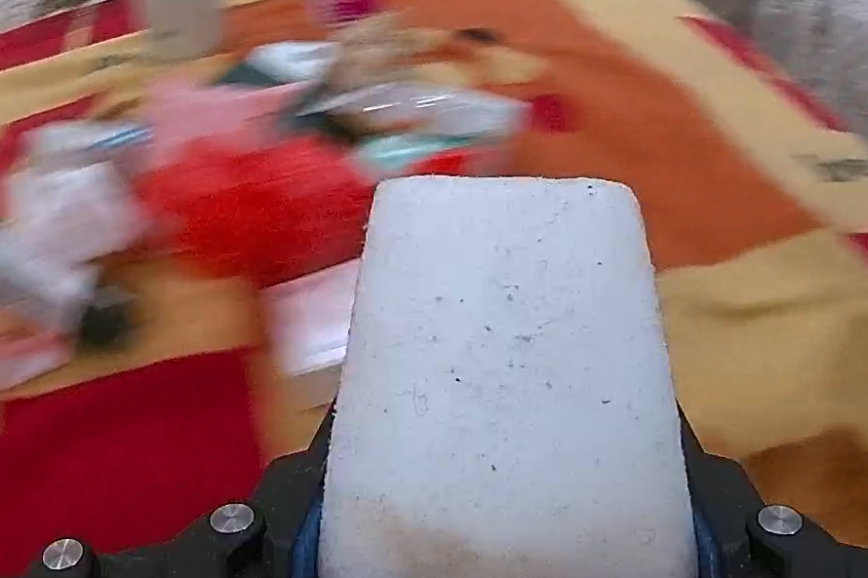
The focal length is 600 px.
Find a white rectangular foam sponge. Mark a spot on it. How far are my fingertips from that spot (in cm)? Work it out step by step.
Where the fingertips would meet: at (504, 418), depth ≈ 13.1 cm
White rectangular foam sponge: at (507, 404), depth ≈ 9.2 cm
Ahead = object depth - fingertip depth = 9.2 - 13.1 = -3.9 cm
Right of the fingertips ≈ 0.1 cm
Down from the fingertips ≈ -1.2 cm
Straight-line distance = √(ahead² + right² + down²) = √((-3.9)² + 0.1² + (-1.2)²) = 4.1 cm
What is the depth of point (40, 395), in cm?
17.7
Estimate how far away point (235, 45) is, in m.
0.369
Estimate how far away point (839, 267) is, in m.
0.239
